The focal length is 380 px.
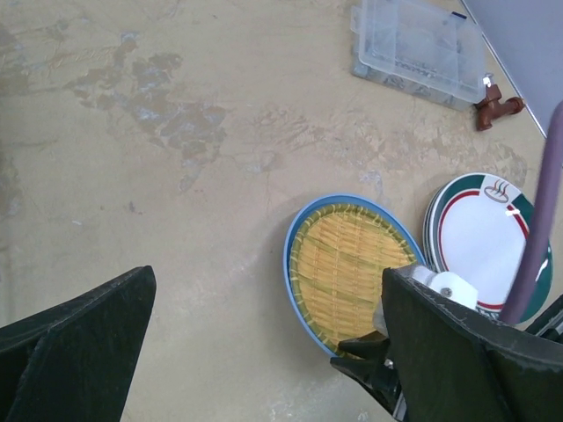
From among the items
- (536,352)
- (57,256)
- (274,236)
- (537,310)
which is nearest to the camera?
(536,352)

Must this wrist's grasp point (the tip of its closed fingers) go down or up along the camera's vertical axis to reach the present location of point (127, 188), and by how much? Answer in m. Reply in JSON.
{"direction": "up", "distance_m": 0.049}

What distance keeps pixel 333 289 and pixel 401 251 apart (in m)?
0.099

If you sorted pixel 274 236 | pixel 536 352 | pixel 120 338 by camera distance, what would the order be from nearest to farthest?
pixel 536 352, pixel 120 338, pixel 274 236

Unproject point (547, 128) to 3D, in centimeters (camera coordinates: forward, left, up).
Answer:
(66.4, -47.4, 14.6)

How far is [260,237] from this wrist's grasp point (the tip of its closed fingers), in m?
0.281

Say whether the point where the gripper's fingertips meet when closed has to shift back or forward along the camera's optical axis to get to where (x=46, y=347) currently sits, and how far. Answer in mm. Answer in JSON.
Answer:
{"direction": "back", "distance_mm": 68}

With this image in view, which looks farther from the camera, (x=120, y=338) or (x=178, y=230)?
(x=178, y=230)

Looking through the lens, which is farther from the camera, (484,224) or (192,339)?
(484,224)

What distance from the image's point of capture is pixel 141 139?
41.6 cm

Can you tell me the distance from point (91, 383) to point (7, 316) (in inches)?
12.27

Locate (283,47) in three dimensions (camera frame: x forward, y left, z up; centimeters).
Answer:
(50.7, -0.3, 21.8)

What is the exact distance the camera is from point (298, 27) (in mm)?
524

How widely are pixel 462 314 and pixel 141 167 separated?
377mm

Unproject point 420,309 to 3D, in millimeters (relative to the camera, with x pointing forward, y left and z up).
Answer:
(105, -39, -27)

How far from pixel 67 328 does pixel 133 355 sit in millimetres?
43

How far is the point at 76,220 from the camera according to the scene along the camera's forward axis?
0.375 m

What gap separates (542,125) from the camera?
67.0cm

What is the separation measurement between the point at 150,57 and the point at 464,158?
451 millimetres

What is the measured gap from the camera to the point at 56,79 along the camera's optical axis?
40.5 cm

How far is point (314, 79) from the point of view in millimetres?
509

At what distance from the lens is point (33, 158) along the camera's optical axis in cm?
37.8

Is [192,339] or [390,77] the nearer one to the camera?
[192,339]

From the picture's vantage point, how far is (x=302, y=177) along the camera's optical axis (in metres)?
0.465

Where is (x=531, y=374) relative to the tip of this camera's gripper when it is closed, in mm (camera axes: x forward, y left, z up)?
(-90, -45, 0)

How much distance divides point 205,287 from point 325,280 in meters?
0.131

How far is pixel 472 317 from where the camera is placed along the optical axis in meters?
0.093
